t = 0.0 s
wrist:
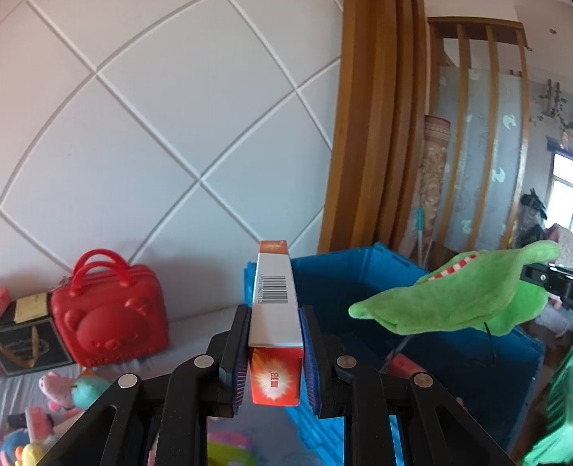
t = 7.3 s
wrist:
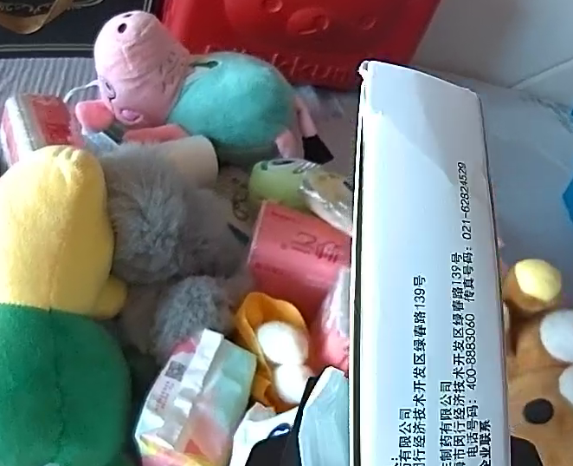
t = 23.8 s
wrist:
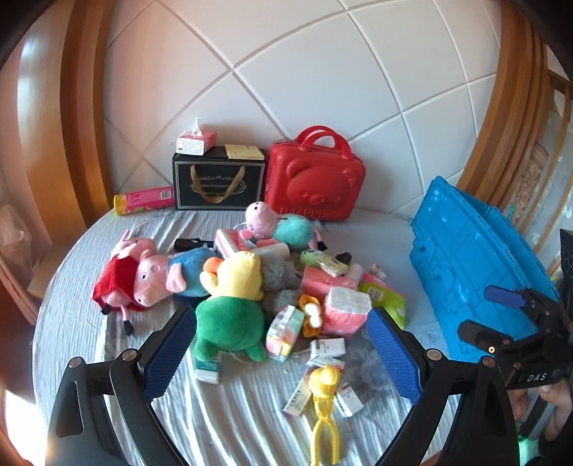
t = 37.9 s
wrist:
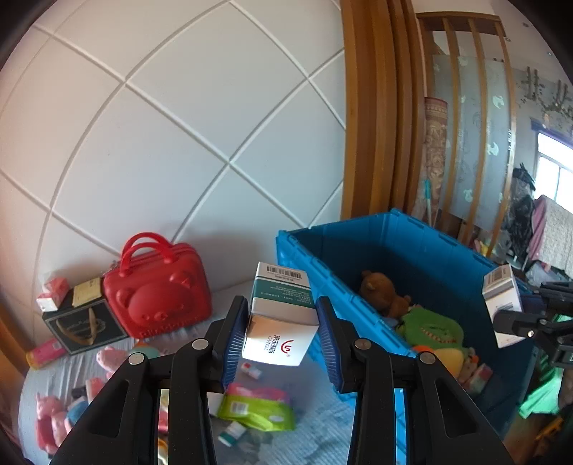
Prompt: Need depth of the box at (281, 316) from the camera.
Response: Around 104 millimeters.

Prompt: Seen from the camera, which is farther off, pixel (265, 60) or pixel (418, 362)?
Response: Farther: pixel (265, 60)

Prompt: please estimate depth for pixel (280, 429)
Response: Looks like 335 millimeters.

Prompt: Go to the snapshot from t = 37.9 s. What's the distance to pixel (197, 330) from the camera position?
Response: The camera is 606 millimeters from pixel (197, 330).

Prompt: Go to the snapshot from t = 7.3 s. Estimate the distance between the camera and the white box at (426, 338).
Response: I'd say 79 millimeters.

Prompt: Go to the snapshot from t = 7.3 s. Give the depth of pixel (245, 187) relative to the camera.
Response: Pixel (245, 187) sits about 432 millimeters away.

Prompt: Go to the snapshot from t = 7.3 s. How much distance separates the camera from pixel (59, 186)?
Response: 232 millimeters, roughly.

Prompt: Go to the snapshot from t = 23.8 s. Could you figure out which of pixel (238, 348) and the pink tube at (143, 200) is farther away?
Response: Looks like the pink tube at (143, 200).

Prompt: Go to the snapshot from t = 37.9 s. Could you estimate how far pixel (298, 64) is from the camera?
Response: Close to 580 millimeters.

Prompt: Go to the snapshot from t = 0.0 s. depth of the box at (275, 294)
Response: The depth is 132 millimeters.

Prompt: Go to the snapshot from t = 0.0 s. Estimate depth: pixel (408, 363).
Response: 507 millimeters or so.

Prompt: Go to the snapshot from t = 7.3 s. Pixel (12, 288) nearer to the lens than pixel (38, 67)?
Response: Yep.

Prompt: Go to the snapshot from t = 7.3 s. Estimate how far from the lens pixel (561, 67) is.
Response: About 838 millimeters.

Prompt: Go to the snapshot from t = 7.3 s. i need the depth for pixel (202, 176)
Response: Looks like 408 millimeters.

